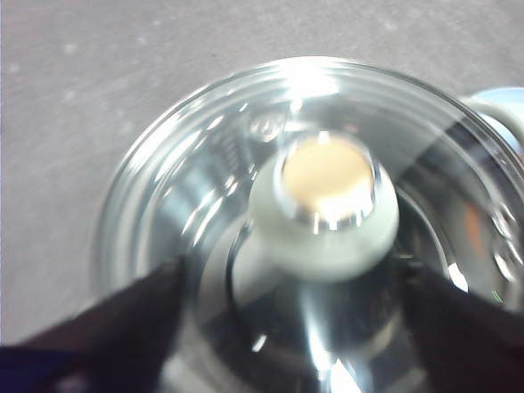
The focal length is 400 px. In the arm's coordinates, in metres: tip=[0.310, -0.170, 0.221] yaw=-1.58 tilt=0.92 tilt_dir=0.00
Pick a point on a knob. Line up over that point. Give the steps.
Knob: pixel (323, 208)
Going straight down, the gripper lands at: (295, 320)
Error right in the image: about 0.012 m
Error up in the image: about 0.026 m
Image right, in the arm's axes = (cos(yaw), sin(yaw)) = (cos(-1.58), sin(-1.58)) = (-0.009, -1.000)
Image up, in the arm's axes = (-sin(yaw), cos(yaw)) = (1.000, -0.009)
Move = error right * image right + error up * image up = 0.012 * (-0.009, -1.000) + 0.026 * (1.000, -0.009) = (0.026, -0.012) m
New position = tip + move = (0.310, -0.170) + (0.026, -0.012) = (0.336, -0.182) m
Distance to move = sqrt(0.026^2 + (-0.012)^2) = 0.029 m
Lined up already (within 0.02 m)? 0.029 >= 0.02, so no
